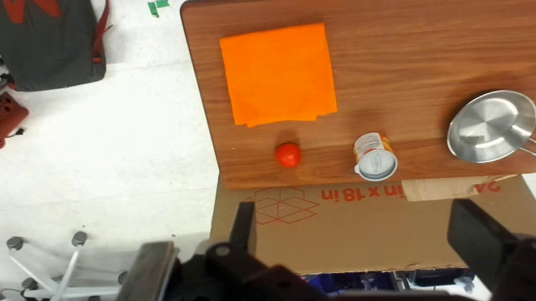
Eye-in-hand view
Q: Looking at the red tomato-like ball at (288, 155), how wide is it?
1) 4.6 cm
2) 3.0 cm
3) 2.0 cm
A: 1
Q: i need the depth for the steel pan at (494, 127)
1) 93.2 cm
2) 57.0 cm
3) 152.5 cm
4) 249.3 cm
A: 2
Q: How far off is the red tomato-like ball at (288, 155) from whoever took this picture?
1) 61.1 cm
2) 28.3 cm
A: 1
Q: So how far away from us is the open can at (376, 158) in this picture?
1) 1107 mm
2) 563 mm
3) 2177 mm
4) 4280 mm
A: 2
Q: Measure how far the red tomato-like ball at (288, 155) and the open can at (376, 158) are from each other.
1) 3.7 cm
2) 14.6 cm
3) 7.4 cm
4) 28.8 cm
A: 2
